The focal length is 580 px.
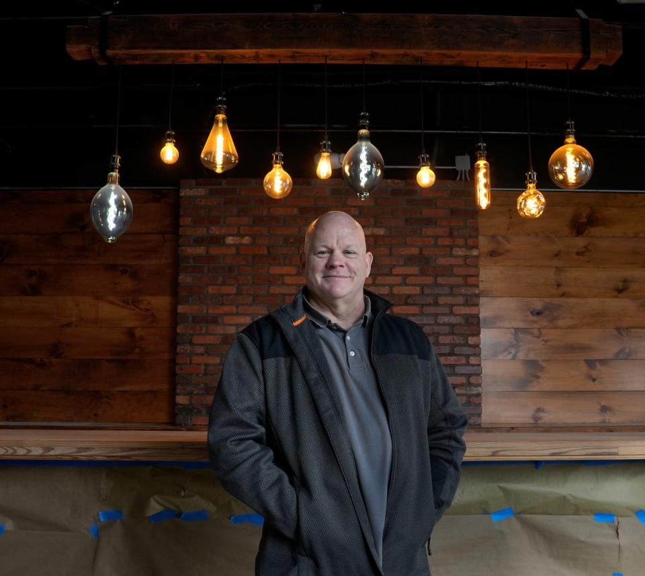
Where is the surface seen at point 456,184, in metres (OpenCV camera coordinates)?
(0.95, -0.74, 4.12)

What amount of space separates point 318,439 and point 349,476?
0.10 metres

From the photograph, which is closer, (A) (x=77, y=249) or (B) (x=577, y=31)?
(B) (x=577, y=31)

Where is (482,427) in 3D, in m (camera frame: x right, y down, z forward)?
(1.08, 0.94, 3.93)

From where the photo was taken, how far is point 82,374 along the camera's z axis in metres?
4.13

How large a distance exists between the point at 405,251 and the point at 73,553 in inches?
110

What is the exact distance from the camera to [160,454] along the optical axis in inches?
73.7

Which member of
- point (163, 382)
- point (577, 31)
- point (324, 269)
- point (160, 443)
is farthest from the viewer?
point (163, 382)

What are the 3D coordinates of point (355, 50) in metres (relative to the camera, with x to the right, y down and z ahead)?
(0.14, -0.98, 2.40)

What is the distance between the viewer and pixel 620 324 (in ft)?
13.7

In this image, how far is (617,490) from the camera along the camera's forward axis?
2.03 meters

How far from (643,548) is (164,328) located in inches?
125

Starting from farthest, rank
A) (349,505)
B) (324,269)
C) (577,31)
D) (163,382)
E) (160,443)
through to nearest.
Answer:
1. (163,382)
2. (577,31)
3. (160,443)
4. (324,269)
5. (349,505)

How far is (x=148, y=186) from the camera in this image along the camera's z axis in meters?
4.23

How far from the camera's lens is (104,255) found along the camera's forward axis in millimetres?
4234

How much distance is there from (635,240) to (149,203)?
359cm

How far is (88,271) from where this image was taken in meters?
4.22

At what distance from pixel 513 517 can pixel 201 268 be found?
268 centimetres

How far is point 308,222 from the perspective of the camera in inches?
161

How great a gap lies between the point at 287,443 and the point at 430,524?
0.38 metres

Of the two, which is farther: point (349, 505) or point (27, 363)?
point (27, 363)

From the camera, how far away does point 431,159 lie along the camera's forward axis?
412cm

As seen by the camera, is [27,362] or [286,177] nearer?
[286,177]
